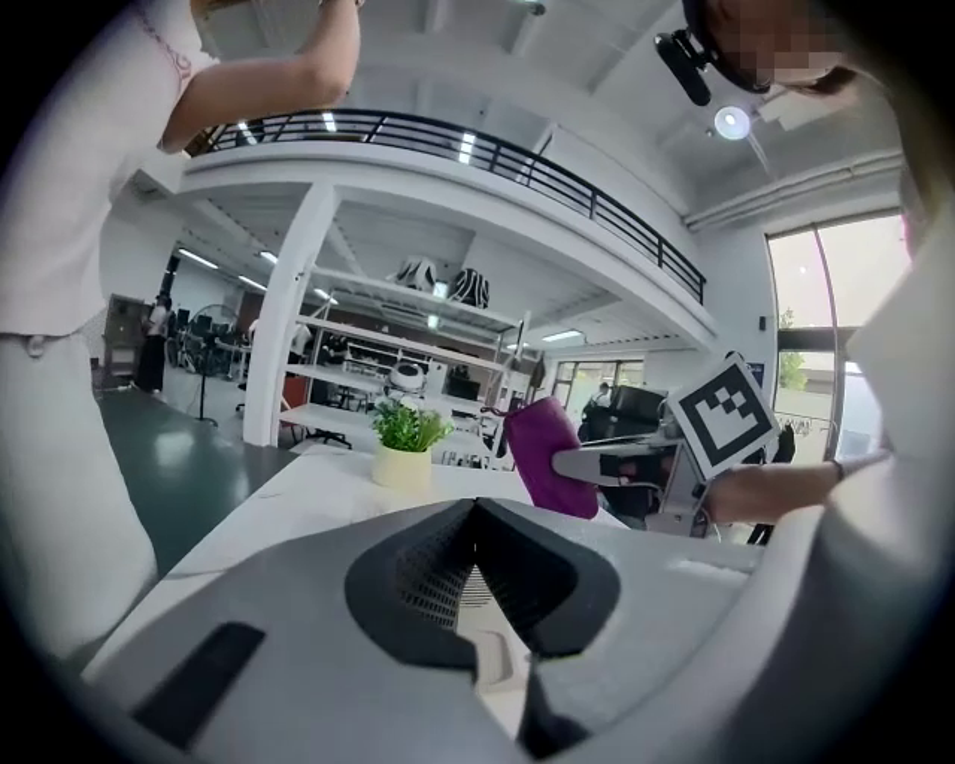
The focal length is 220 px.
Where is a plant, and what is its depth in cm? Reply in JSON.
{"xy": [403, 429], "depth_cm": 42.1}
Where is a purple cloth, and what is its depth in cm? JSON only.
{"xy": [539, 430], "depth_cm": 22.6}
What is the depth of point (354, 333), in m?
1.632
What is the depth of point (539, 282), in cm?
303.7
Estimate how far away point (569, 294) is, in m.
3.119
